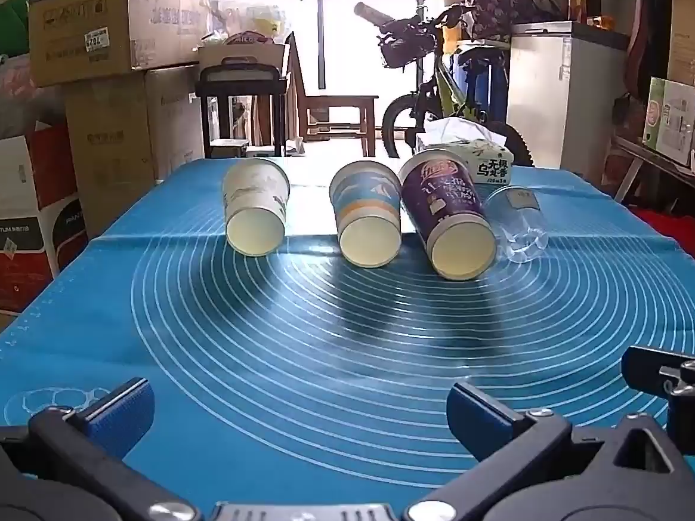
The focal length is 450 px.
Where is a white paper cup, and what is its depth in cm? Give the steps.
Pixel: (255, 185)
Edges: (224, 207), (286, 207)
Apparent size = 286 − 224 = 62 px
Actual size ≈ 5.2 cm
Distance = focal length × actual size ÷ apparent size = 450 × 5.2 ÷ 62 = 37.7 cm
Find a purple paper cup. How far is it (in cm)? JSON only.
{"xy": [440, 199], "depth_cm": 34.5}
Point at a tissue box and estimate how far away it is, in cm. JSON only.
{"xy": [487, 161], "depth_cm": 55.8}
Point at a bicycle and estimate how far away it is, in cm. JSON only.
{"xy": [410, 40], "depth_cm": 144.5}
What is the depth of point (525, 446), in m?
0.076
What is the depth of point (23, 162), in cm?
86.3
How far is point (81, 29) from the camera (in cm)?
69.7
